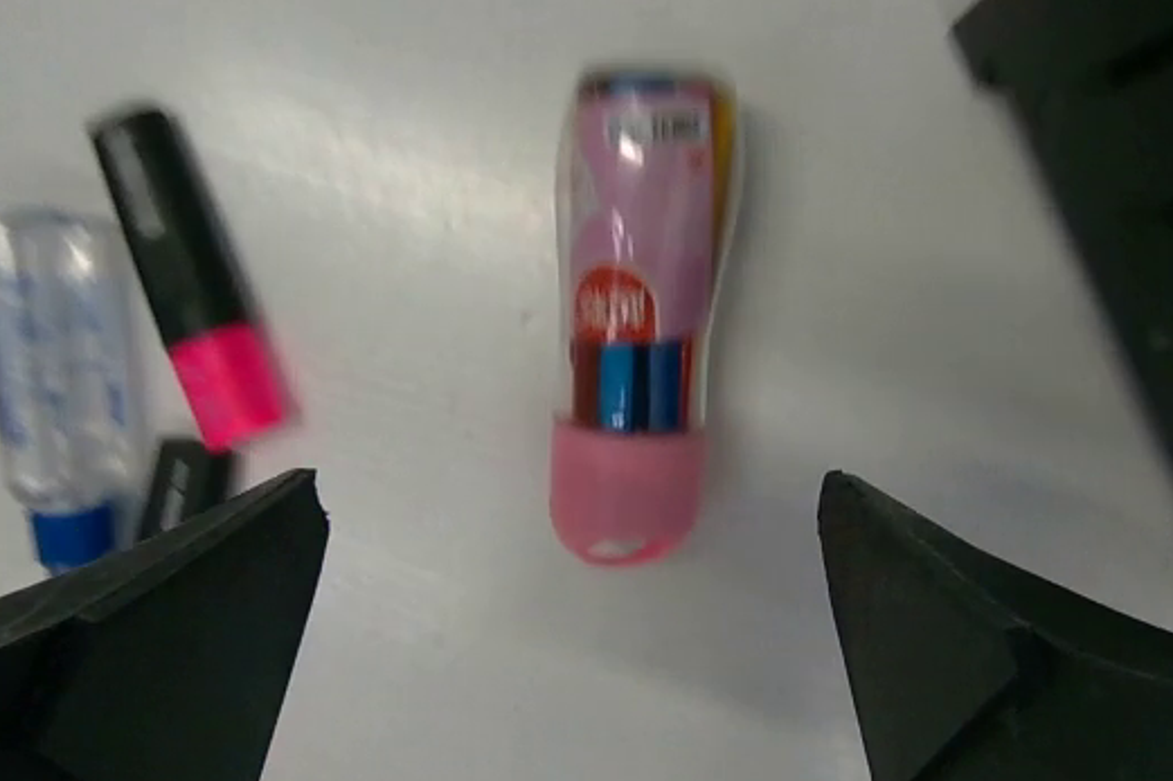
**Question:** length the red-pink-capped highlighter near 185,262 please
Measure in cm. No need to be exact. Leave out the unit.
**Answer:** 10

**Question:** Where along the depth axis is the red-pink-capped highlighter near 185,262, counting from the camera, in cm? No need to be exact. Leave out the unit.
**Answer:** 26

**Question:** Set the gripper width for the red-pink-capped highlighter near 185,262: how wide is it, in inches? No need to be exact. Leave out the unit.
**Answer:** 1

